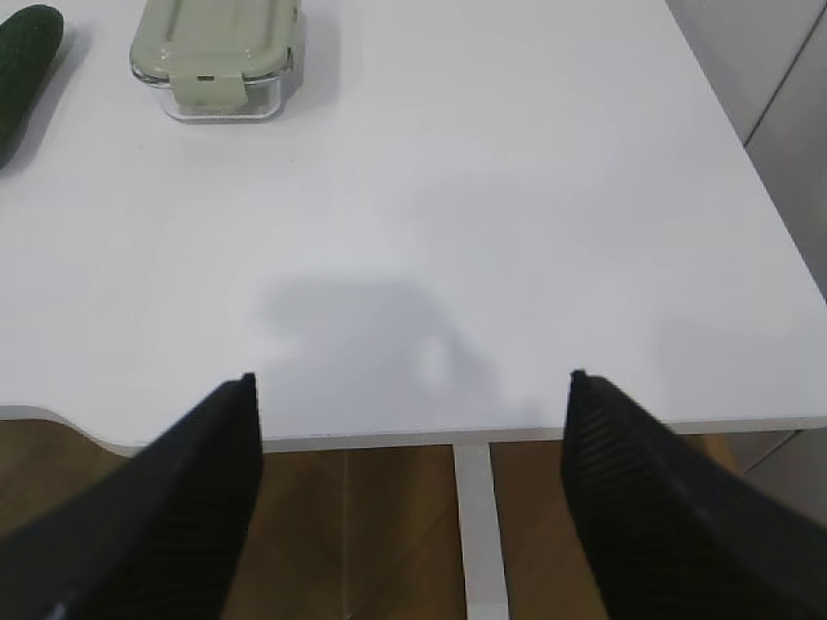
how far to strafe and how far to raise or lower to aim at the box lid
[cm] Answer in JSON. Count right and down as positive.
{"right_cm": -12.3, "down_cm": -4.6}
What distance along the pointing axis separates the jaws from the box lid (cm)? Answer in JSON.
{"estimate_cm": 32.7}
